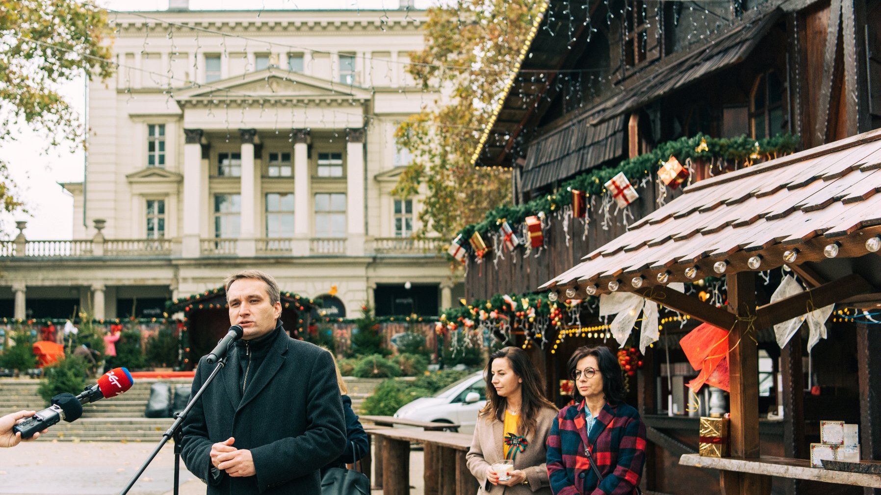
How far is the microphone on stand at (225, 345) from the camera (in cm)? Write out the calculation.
Edges: (240, 326), (210, 363)
Physical size ≈ 23.3 cm
Size in the image = sqrt((240 - 210)^2 + (363 - 326)^2) = 48 px
Focal length ≈ 1020 px
Distance from the camera = focal length * physical size / size in the image = 1020 * 23.3 / 48 = 495.1 cm
